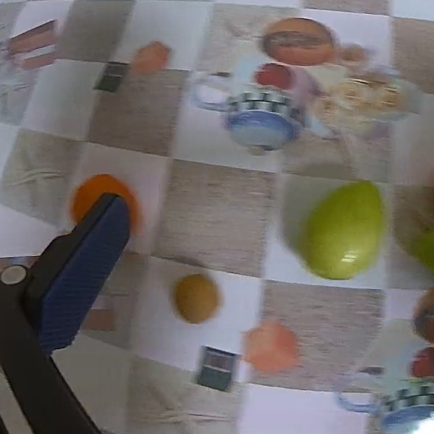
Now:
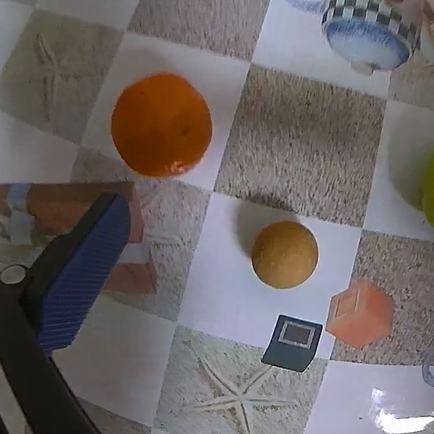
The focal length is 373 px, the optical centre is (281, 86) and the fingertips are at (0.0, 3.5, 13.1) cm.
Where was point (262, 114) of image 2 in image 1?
[180, 196]
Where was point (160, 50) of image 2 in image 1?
[107, 155]
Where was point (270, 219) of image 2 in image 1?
[190, 274]
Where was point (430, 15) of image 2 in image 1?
[317, 93]
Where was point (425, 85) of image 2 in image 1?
[313, 156]
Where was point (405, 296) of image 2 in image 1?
[307, 333]
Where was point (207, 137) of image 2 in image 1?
[142, 216]
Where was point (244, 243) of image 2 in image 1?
[172, 292]
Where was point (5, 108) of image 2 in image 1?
[6, 203]
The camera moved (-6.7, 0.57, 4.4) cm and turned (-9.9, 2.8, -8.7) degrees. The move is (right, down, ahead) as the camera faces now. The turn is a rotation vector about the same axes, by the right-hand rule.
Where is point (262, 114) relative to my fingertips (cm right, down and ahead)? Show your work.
In image 1: (180, 196)
Lens distortion: too large to triangulate
Depth ≈ 16.5 cm
Right of the camera = (x − centre x) × depth ÷ focal length = (262 − 281) × 16.5 ÷ 373 = -0.8 cm
Down from the camera = (y − centre y) × depth ÷ focal length = (114 − 86) × 16.5 ÷ 373 = 1.2 cm
From the fingertips = (right, down, depth) − fingertips = (-0.8, 1.2, 16.5) − (0.0, 3.5, 13.1) = (-0.8, -2.3, 3.4) cm
Between the fingers? no
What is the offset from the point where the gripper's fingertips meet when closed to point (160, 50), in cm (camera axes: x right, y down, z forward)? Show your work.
In image 1: (107, 155)
Lens distortion: too large to triangulate
Depth ≈ 17.2 cm
Right of the camera ≈ -5.8 cm
Down from the camera ≈ -1.7 cm
From the fingertips = (right, down, depth) − fingertips = (-5.8, -1.7, 17.2) − (0.0, 3.5, 13.1) = (-5.8, -5.2, 4.1) cm
Between the fingers? no
